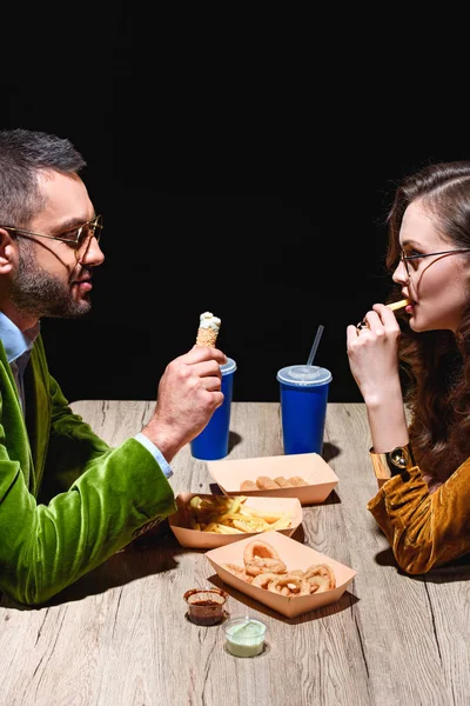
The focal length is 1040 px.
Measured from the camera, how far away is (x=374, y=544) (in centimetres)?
241

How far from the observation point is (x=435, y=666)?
6.32ft

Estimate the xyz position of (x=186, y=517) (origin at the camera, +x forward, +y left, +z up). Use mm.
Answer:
(2438, 115, -386)

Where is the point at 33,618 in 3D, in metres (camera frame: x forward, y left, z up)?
(2.07, 0.40, -0.53)

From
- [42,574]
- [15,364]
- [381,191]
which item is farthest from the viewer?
[381,191]

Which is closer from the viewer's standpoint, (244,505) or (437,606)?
(437,606)

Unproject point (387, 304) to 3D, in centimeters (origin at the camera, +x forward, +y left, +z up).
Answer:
(271, -40, 13)

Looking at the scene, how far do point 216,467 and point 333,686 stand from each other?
3.04 feet

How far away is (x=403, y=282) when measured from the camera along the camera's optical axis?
2535mm

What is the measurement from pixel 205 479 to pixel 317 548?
49cm

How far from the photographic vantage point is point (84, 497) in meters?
2.18

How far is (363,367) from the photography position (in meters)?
2.45

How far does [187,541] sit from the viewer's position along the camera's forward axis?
2.35 meters

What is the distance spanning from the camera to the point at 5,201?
234cm

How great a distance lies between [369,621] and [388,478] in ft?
1.49

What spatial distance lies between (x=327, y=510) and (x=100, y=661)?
2.73 ft

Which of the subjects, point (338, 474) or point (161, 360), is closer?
point (338, 474)

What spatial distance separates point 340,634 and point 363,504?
632 mm

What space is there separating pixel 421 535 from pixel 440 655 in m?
0.33

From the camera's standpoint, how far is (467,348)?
246 cm

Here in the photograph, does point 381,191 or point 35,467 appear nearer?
point 35,467

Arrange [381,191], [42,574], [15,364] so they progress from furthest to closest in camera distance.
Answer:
1. [381,191]
2. [15,364]
3. [42,574]

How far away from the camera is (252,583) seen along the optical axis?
2.12 m
